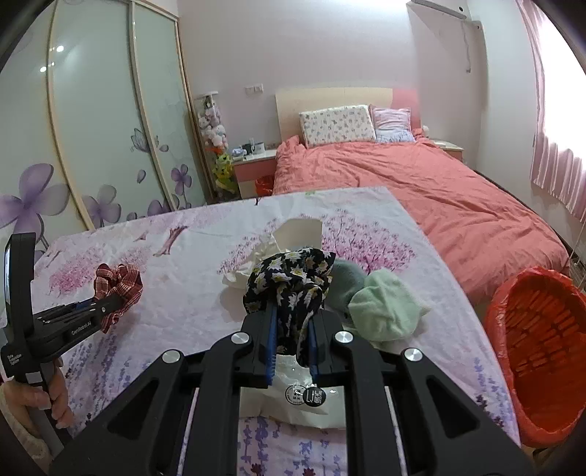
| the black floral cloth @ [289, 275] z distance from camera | 10.8 centimeters |
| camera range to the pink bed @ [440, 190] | 97.2 centimeters |
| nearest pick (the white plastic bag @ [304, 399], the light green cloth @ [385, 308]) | the white plastic bag |
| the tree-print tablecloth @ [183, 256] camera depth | 33.1 centimeters |
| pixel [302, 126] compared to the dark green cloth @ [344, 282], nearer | the dark green cloth @ [344, 282] |
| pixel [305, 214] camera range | 38.9 centimeters |
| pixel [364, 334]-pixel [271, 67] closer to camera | pixel [364, 334] |
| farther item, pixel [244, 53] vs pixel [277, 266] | pixel [244, 53] |
